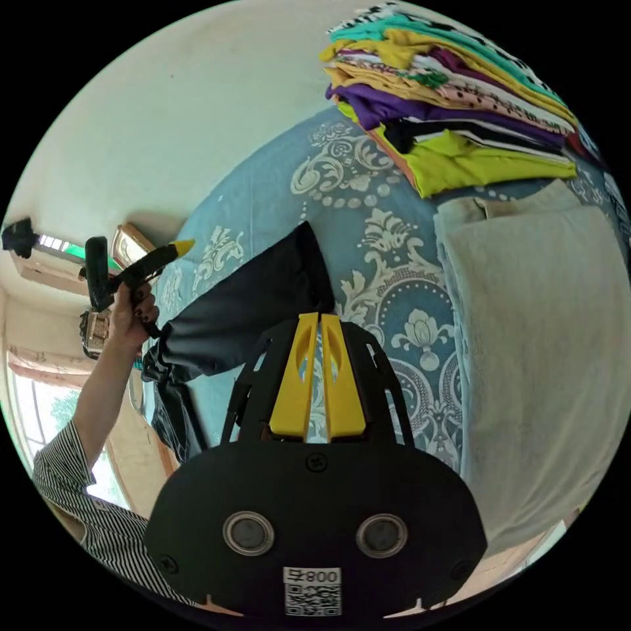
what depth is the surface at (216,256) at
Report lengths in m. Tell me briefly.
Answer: That's 0.389 m.
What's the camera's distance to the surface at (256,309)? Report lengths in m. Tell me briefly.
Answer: 0.278 m or so.
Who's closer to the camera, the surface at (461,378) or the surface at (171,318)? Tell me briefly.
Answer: The closer one is the surface at (461,378).
